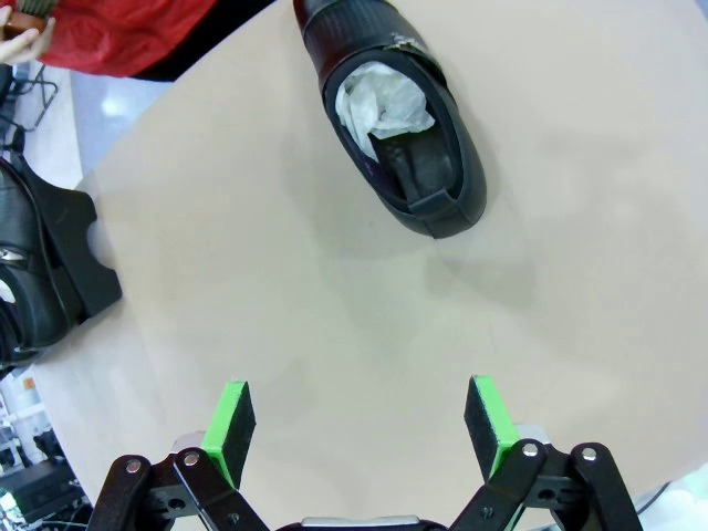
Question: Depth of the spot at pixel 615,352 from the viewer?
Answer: 10.8 inches

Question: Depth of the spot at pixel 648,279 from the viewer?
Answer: 10.2 inches

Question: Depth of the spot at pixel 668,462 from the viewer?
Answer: 10.2 inches

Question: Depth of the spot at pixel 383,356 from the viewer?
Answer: 13.8 inches

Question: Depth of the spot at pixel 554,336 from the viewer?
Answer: 11.5 inches

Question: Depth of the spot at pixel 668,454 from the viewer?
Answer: 10.2 inches

